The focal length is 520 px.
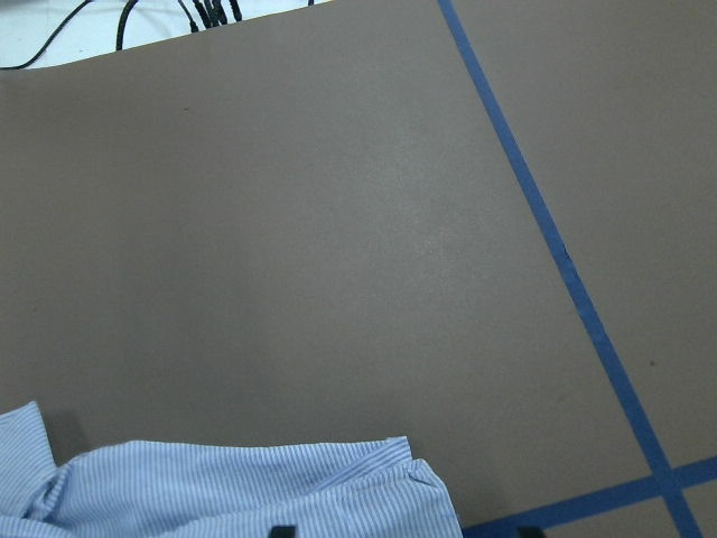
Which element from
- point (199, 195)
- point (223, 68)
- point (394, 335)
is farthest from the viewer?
point (223, 68)

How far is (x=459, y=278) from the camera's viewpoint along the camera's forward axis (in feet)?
1.03

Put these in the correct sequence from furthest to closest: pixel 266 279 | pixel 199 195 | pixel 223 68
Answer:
pixel 223 68 → pixel 199 195 → pixel 266 279

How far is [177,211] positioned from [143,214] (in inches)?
0.90

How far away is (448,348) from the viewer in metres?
0.29

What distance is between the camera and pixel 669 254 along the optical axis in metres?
0.31

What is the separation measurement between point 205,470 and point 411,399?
115mm

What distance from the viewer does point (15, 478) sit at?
277 mm

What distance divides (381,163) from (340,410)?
167 millimetres

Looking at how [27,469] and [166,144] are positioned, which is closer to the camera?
[27,469]

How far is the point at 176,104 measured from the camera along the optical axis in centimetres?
38.9

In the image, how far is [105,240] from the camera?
34.2cm

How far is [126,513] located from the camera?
0.26 m

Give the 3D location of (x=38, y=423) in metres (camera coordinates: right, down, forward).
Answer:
(-0.178, 0.087, 0.287)

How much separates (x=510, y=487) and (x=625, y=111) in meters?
0.26

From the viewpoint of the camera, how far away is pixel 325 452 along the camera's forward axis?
269mm

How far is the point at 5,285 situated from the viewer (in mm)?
333

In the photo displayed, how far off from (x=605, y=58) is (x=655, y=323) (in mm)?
204

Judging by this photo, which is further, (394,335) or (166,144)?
(166,144)

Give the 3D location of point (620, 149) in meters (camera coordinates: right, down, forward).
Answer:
(0.173, -0.078, 0.344)

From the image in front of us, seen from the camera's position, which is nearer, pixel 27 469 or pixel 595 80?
pixel 27 469

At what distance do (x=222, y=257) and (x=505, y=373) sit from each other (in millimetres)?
186

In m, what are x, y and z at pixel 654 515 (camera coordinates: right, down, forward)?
(0.144, 0.121, 0.252)
